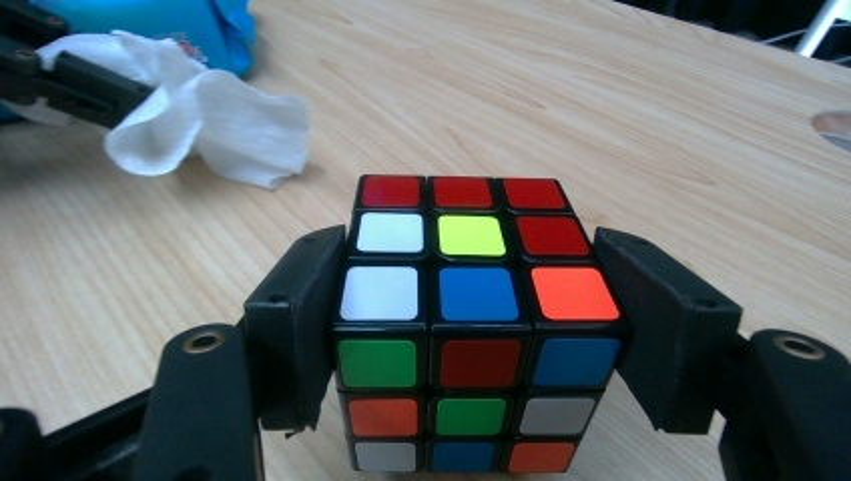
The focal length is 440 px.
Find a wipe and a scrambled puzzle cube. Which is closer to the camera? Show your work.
Wipe: pixel (205, 113), depth ≈ 17.6 cm
Scrambled puzzle cube: pixel (480, 325), depth ≈ 7.0 cm
Compare the depths: 7.0 < 17.6
Answer: scrambled puzzle cube
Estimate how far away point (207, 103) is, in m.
0.174
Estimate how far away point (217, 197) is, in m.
0.203
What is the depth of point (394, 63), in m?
0.296
